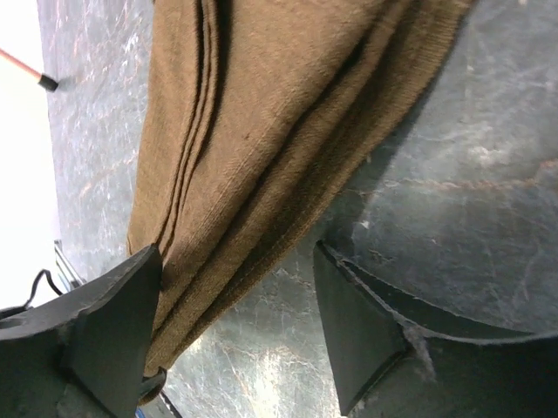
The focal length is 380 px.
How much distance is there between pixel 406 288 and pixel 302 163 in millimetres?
54

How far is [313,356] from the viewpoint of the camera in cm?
16.7

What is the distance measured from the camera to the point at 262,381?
0.200 meters

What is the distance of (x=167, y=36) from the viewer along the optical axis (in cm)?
20.6

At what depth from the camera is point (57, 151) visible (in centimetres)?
61.6

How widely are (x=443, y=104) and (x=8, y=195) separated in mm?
813

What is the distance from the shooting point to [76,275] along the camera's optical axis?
1.991ft

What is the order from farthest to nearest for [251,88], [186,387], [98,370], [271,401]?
[186,387] → [271,401] → [251,88] → [98,370]

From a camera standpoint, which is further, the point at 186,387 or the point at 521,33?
the point at 186,387

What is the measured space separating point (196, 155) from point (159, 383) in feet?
0.404

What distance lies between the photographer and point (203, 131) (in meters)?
0.192

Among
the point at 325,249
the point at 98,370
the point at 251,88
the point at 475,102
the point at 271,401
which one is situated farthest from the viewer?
the point at 271,401

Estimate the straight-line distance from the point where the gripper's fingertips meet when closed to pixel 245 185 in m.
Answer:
0.034

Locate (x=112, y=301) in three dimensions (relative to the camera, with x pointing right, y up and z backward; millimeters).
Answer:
(-41, -23, -89)

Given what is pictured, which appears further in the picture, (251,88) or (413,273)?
(251,88)

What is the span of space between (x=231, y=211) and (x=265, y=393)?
0.119 metres

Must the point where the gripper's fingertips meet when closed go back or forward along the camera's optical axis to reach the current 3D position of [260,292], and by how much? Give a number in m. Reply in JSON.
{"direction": "forward", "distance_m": 0.044}

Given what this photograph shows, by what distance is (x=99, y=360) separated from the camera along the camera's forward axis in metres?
0.081

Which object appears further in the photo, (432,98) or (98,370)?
(432,98)

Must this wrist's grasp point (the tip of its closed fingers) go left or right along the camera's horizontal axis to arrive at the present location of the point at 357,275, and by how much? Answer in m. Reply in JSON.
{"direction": "right", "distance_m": 0.039}

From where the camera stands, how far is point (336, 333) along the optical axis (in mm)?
119

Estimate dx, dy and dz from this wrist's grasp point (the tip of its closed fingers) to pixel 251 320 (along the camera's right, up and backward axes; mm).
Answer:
(2, -43, -54)

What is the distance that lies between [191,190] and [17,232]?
2.272 ft

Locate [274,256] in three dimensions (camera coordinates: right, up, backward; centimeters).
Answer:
(-0.2, -1.9, -15.0)

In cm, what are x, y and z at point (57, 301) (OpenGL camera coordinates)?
(-5.4, -2.3, -8.6)

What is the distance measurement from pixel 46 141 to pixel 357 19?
0.778 m

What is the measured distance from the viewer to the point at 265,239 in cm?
14.5
